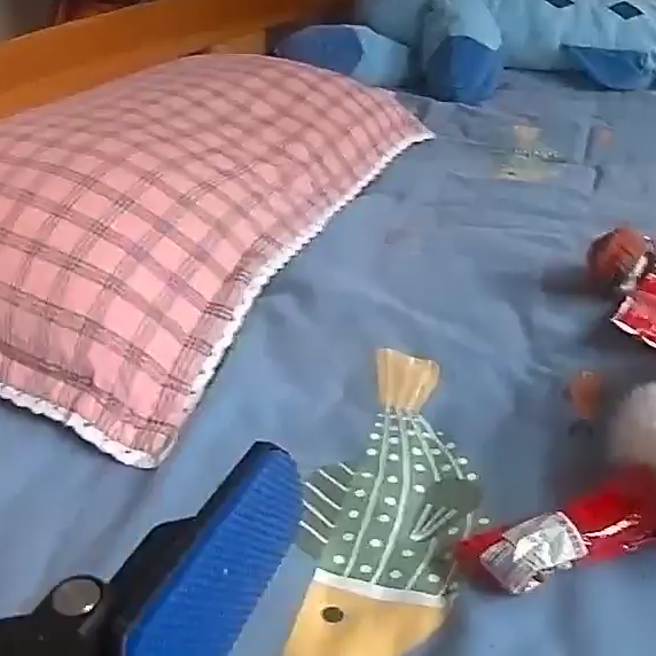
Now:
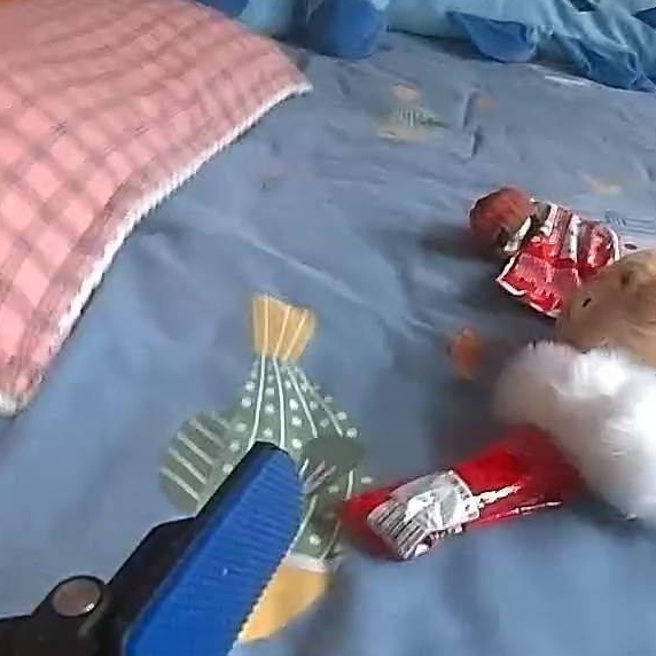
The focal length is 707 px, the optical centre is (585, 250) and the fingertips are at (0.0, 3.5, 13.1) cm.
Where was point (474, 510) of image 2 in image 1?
[582, 548]
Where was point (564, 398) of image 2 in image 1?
out of view
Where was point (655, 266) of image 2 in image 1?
out of view
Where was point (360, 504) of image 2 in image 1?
[475, 544]
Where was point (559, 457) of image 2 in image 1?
out of view
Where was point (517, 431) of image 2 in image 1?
[628, 471]
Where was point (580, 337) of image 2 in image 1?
out of view
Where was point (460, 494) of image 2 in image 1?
[568, 534]
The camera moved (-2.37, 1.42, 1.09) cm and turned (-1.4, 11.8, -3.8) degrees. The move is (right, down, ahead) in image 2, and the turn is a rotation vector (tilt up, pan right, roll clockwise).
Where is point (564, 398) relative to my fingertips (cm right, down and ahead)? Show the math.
In image 1: out of view, so can't triangulate
Depth by eye: about 30.7 cm
Right of the camera: about -0.9 cm
Down from the camera: about 6.6 cm
From the fingertips = (right, down, depth) - fingertips = (-0.9, 6.6, 30.7) - (0.0, 3.5, 13.1) = (-0.9, 3.1, 17.6) cm
Between the fingers? no
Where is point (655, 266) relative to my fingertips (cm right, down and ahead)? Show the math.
In image 1: out of view, so can't triangulate
Depth by eye: about 35.9 cm
Right of the camera = (x - centre x) * depth / focal length = (655 - 585) * 35.9 / 707 = 3.6 cm
Down from the camera = (y - centre y) * depth / focal length = (266 - 250) * 35.9 / 707 = 0.8 cm
From the fingertips = (right, down, depth) - fingertips = (3.6, 0.8, 35.9) - (0.0, 3.5, 13.1) = (3.6, -2.7, 22.8) cm
Between the fingers? no
